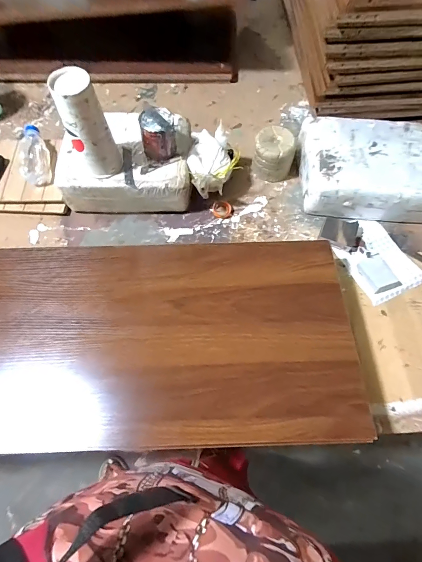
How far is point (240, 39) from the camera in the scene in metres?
0.900

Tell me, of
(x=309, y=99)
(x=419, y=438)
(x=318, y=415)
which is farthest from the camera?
(x=419, y=438)

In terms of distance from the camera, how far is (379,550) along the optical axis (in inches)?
45.42

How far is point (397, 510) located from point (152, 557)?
144.0cm

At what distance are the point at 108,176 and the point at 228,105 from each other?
16.01 inches

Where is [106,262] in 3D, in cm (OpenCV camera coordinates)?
(-18.5, -3.4, 55.9)

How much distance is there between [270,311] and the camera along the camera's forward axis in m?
0.514

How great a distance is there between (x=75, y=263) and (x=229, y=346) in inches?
12.15

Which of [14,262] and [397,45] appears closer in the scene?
[14,262]

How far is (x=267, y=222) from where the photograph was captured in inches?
27.73

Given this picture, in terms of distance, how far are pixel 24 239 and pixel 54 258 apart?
8.60 inches

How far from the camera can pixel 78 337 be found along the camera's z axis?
49.1cm

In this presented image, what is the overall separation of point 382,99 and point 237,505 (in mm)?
869

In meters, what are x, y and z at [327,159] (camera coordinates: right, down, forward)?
(0.236, -0.248, 0.640)

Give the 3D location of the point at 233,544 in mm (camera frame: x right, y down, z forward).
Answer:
(14, 168, 200)

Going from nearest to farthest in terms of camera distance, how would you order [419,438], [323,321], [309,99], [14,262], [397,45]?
[323,321]
[14,262]
[397,45]
[309,99]
[419,438]

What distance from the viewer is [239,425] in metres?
0.430

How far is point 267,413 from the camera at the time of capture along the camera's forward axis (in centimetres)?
43.7

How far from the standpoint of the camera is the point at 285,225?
700 millimetres

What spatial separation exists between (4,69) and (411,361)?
52.65 inches

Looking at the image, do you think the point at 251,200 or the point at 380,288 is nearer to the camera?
the point at 380,288

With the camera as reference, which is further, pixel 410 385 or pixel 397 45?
pixel 397 45

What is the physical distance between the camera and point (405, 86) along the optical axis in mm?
710
